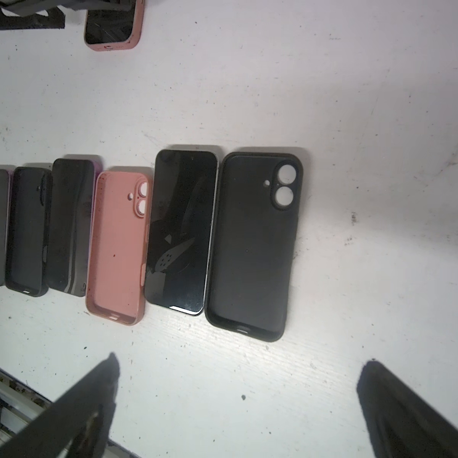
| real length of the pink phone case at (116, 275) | 15.4 cm |
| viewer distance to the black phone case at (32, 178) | 32.5 cm |
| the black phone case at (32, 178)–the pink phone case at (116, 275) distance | 17.1 cm |
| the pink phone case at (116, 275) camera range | 28.4 cm |
